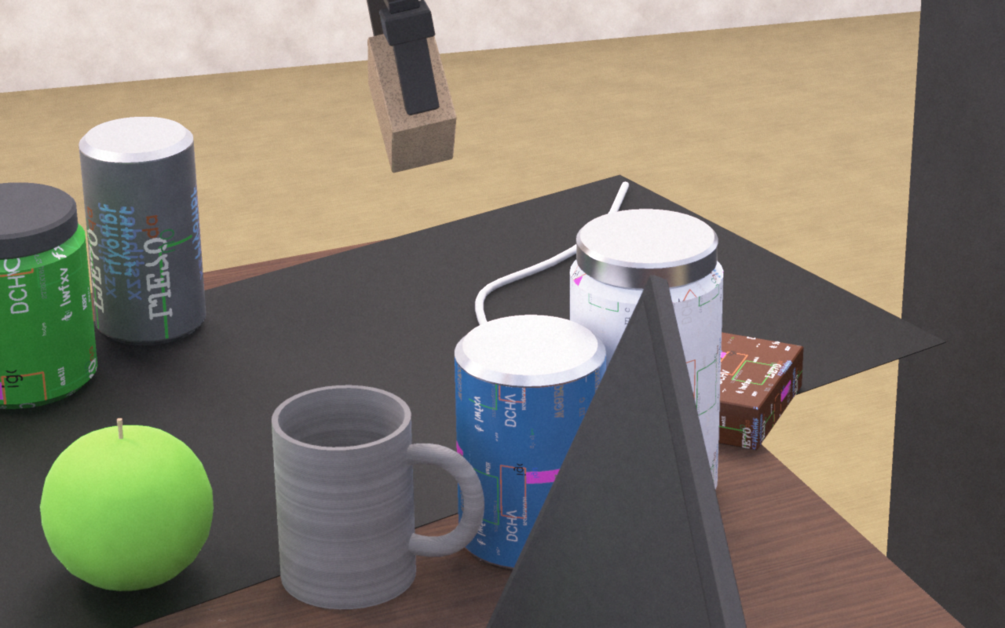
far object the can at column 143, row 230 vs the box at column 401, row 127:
the can
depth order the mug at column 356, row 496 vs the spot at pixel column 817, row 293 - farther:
the spot at pixel column 817, row 293
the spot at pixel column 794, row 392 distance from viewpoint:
139 centimeters
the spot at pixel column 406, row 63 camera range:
121 centimeters
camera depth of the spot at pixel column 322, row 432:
122 centimeters
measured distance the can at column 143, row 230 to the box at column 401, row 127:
25 centimeters
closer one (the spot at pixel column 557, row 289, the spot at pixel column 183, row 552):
the spot at pixel column 183, row 552
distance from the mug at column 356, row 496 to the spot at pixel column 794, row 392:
32 centimeters
